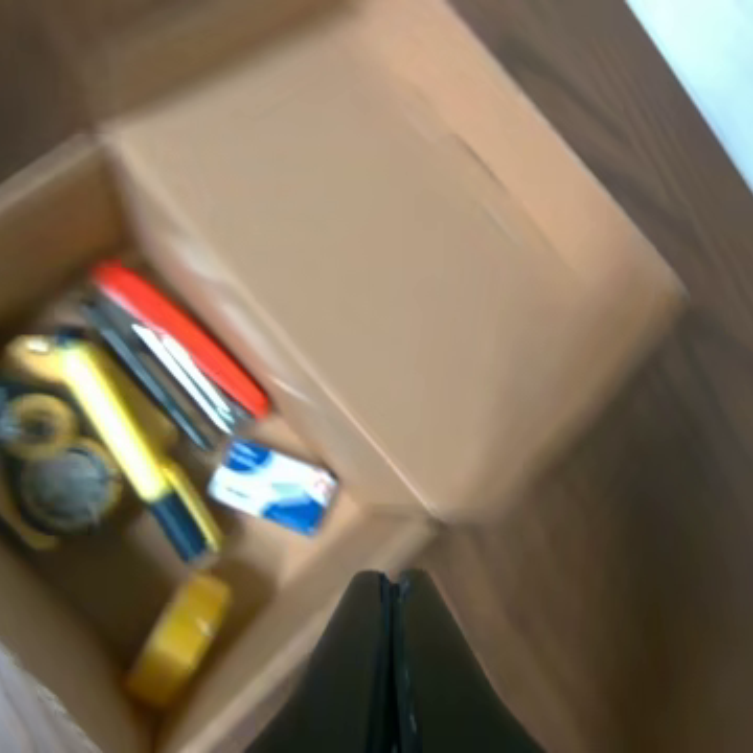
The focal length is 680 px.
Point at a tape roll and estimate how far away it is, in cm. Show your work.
Location: (191, 618)
Opposite edges: (156, 627), (203, 653)
Size in pixels = √((203 − 156)² + (653 − 627)²) = 54 px
Physical size ≈ 2.2 cm
Depth = focal length × physical size ÷ size in pixels = 680 × 2.2 ÷ 54 = 27.7 cm
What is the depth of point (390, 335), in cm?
26.9
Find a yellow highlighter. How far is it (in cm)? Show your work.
Location: (164, 488)
Opposite edges: (54, 338), (213, 553)
Size in pixels = √((213 − 54)² + (553 − 338)²) = 267 px
Physical size ≈ 11.9 cm
Depth = focal length × physical size ÷ size in pixels = 680 × 11.9 ÷ 267 = 30.3 cm
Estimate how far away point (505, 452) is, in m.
0.271
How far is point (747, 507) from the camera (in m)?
0.408
